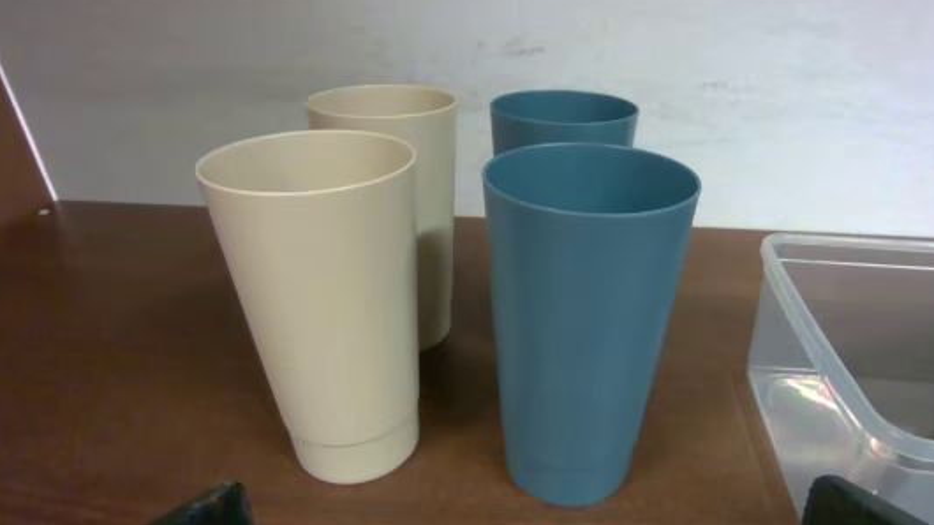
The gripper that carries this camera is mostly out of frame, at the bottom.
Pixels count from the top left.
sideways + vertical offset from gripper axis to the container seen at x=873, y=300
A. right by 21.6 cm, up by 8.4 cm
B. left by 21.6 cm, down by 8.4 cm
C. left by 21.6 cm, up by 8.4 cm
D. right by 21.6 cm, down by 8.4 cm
D.
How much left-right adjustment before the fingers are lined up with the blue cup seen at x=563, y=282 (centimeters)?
right by 1.1 cm
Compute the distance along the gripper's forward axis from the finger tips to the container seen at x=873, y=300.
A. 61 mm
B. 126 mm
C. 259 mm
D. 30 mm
C.
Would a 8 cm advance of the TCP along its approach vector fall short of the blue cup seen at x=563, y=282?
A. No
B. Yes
B.
